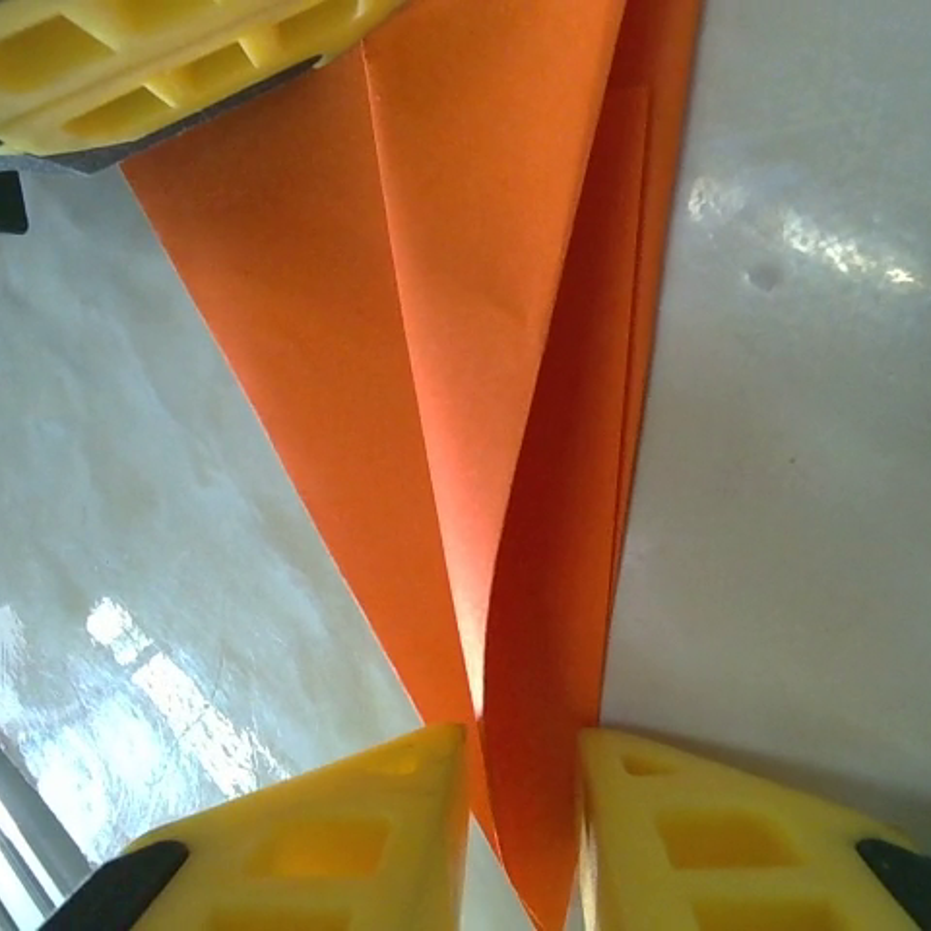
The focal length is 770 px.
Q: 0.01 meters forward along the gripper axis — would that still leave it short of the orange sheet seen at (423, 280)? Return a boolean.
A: True
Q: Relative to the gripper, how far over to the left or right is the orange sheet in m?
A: left 0.012
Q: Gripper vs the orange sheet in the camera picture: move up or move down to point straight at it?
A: up
